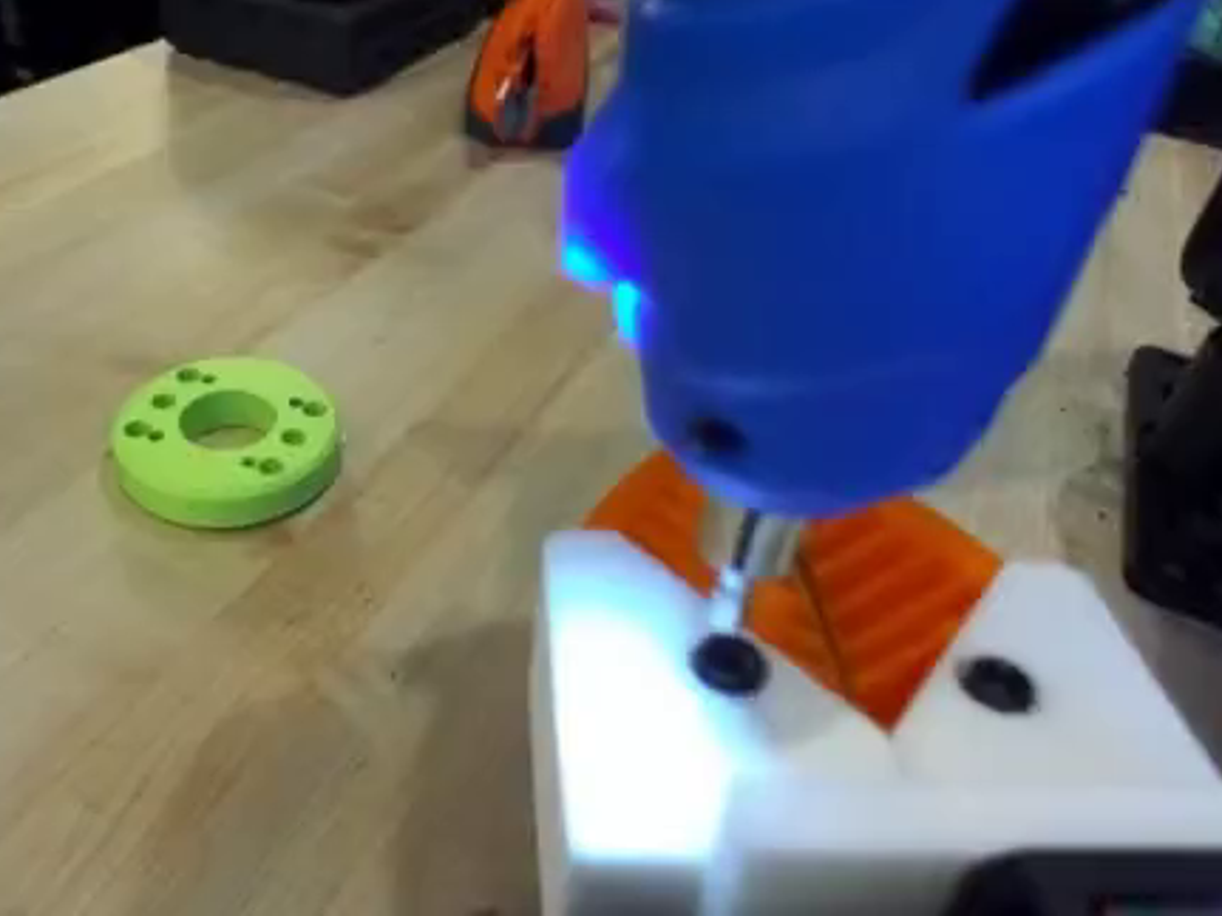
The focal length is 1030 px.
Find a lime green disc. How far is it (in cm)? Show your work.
Position in the image: (225, 438)
Opposite edges: (111, 442), (338, 442)
Size in pixels = 338 − 111 = 227 px
Real size ≈ 8.6 cm
Depth = focal length × real size ÷ size in pixels = 1030 × 8.6 ÷ 227 = 39.0 cm
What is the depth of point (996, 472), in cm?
46.5
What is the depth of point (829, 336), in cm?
8.9
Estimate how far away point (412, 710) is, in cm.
33.5
